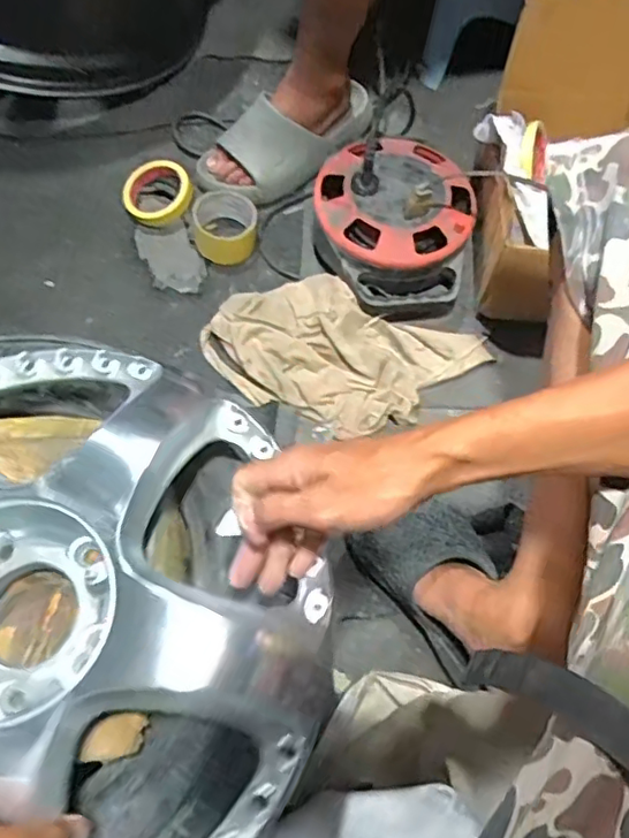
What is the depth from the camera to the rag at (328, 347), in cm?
80.2
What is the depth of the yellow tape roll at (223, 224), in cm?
87.2
